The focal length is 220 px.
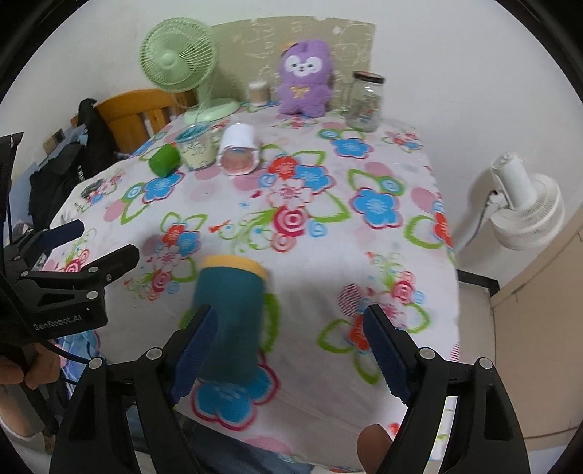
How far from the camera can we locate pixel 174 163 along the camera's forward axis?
36.9 cm

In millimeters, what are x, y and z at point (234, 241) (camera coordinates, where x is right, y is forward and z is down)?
(-70, 279, -9)

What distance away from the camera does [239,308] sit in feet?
0.583

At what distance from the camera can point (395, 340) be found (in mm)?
81

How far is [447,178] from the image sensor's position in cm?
60.5

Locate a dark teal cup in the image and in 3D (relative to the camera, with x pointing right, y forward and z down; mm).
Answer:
(229,317), at (-49, 170, 55)

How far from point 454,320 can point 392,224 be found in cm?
15.8

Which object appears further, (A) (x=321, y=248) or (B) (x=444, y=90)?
(B) (x=444, y=90)

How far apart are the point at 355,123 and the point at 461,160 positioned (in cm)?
41.6

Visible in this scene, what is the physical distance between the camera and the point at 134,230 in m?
0.297

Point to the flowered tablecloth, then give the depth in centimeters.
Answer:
(327, 234), 28.3 centimeters

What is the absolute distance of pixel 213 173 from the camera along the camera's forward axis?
36.6 centimetres

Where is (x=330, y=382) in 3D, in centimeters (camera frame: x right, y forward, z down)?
(3.8, 18.3, 12.6)

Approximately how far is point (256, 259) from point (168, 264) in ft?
0.387

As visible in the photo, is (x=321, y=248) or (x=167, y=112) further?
(x=167, y=112)

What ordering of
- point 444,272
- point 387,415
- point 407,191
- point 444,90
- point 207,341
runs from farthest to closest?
point 444,90 → point 407,191 → point 444,272 → point 387,415 → point 207,341

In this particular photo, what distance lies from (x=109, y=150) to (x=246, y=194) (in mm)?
1003

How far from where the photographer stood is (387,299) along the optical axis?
0.756ft

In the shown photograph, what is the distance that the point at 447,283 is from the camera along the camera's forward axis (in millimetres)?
237
